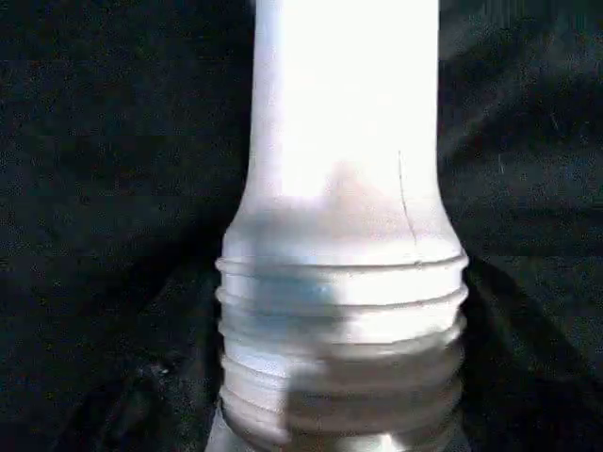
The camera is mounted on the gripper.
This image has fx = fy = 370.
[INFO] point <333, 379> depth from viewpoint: 6.5 centimeters
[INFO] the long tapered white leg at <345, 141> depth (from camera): 7.1 centimeters
